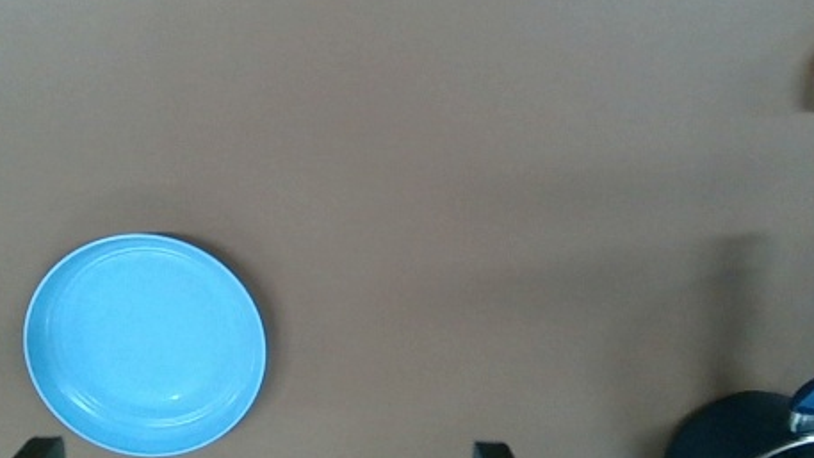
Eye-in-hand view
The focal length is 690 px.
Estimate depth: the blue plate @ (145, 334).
582 millimeters.
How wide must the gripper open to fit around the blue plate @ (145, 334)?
198 millimeters.
